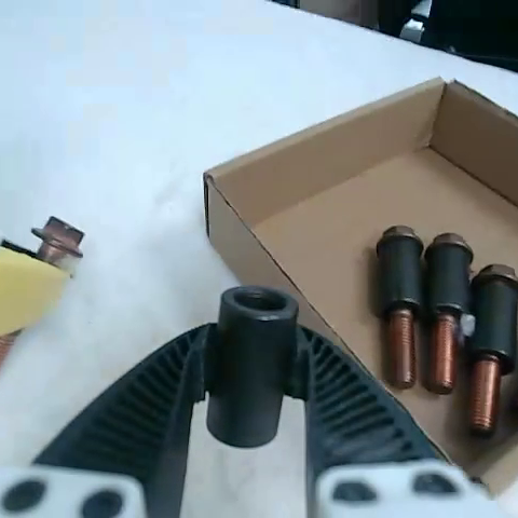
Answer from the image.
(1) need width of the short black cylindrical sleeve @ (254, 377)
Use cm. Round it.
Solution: 2 cm
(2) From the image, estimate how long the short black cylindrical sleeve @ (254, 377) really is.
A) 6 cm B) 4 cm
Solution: B
